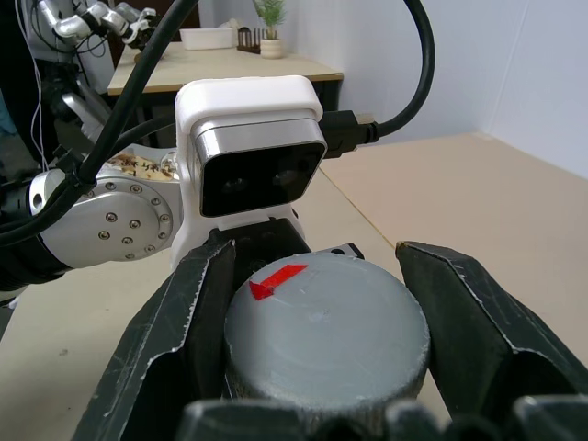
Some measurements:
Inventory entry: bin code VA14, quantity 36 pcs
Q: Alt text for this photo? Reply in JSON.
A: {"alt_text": "A black gripper around a round grey object, with a white robot arm and camera behind it over a pale table"}
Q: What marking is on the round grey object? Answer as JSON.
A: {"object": "round grey object", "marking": "red arrow-like mark"}
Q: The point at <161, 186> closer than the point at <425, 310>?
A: no
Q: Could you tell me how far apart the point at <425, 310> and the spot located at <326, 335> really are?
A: It comes to 2.7 cm.
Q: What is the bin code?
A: VA14
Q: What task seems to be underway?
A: gripping a round grey object
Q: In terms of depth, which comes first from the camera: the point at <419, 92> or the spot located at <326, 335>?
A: the spot located at <326, 335>
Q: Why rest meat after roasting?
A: Resting lets the juices settle back into the meat so it stays moist when cut.
